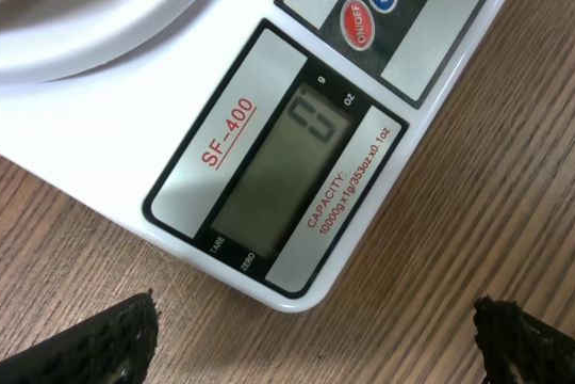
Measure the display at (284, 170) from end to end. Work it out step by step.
Physical span: about 5.2 cm
Endpoints: (239, 244), (328, 101)
Apparent span = sqrt((328 - 239)^2 + (244 - 101)^2) = 168 px
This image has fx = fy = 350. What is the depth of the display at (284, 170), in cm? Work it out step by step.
Depth = focal length * physical span / apparent span = 350 * 5.2 / 168 = 10.8 cm
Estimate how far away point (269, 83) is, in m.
0.10
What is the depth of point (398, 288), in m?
0.13
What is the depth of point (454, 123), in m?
0.13
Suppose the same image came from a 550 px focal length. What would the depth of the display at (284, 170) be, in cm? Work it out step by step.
Depth = focal length * physical span / apparent span = 550 * 5.2 / 168 = 17.0 cm
